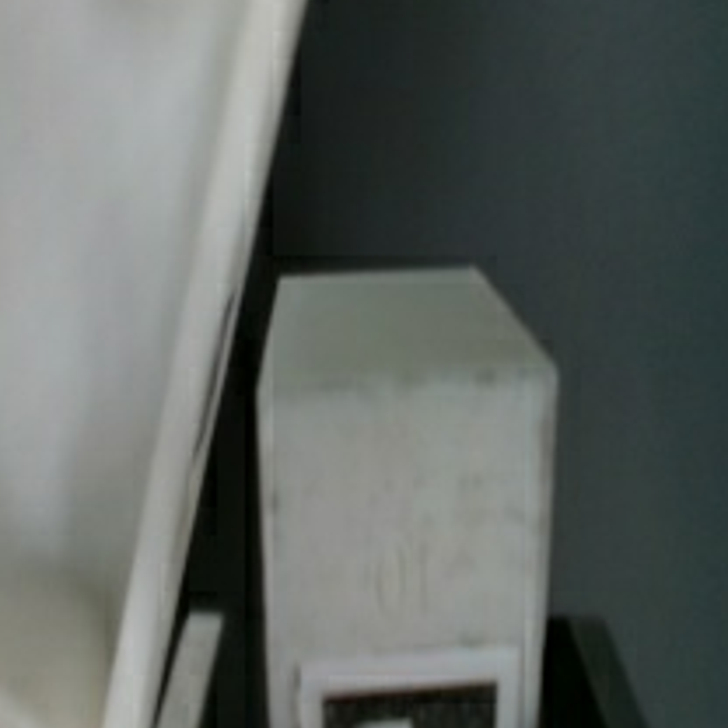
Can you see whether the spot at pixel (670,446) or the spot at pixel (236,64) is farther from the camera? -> The spot at pixel (670,446).
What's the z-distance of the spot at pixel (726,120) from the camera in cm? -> 13.2 cm.
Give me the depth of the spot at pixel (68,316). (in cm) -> 12.5 cm.
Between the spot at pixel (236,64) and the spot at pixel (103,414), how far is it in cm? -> 5.5 cm.
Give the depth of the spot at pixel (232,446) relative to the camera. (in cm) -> 13.6 cm.
